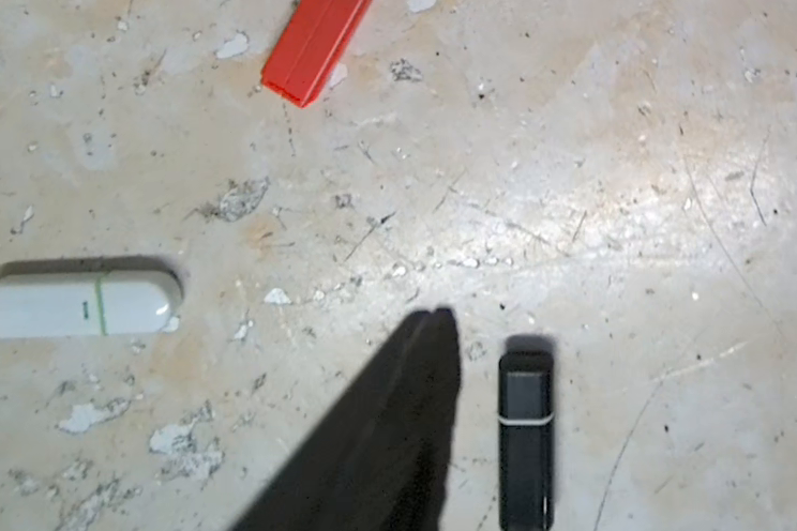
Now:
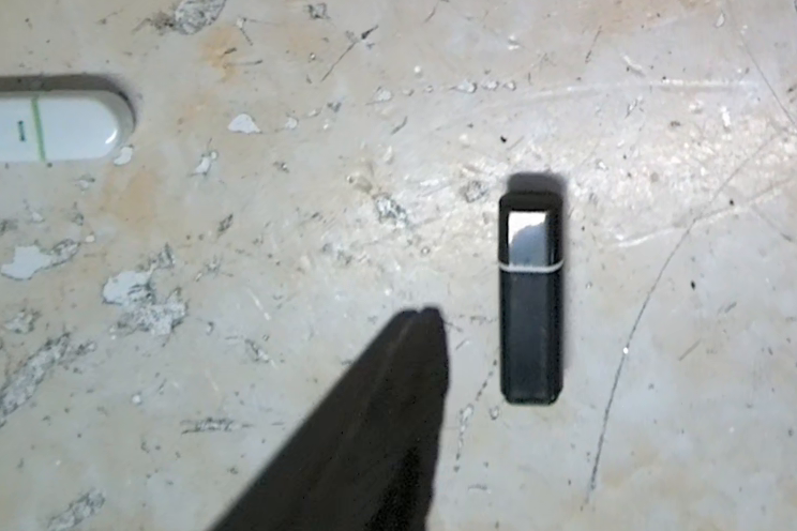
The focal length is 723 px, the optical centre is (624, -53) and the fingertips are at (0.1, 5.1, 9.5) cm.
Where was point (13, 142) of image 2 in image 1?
[78, 319]
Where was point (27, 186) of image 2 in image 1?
[85, 353]
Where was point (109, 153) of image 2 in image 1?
[160, 325]
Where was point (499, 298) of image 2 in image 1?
[498, 444]
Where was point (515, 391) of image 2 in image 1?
[512, 526]
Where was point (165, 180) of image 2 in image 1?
[207, 345]
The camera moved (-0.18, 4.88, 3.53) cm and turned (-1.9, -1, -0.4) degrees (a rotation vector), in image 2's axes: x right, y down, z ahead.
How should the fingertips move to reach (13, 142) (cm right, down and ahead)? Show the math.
Same point in image 1: (78, 319)
Lens distortion: small, but non-square pixels can throw off triangulation
Depth by eye ≈ 18.9 cm
Right of the camera ≈ -16.1 cm
Down from the camera ≈ 4.8 cm
From the fingertips = (right, down, depth) - fingertips = (-16.1, 4.8, 18.9) - (0.1, 5.1, 9.5) = (-16.2, -0.3, 9.4) cm
Would the fingertips close on that exact spot? no
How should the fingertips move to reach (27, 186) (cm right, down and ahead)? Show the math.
Same point in image 1: (85, 353)
Lens distortion: small, but non-square pixels can throw off triangulation
Depth by eye ≈ 19.9 cm
Right of the camera ≈ -16.5 cm
Down from the camera ≈ 6.2 cm
From the fingertips = (right, down, depth) - fingertips = (-16.5, 6.2, 19.9) - (0.1, 5.1, 9.5) = (-16.6, 1.1, 10.4) cm
Would the fingertips close on that exact spot? no
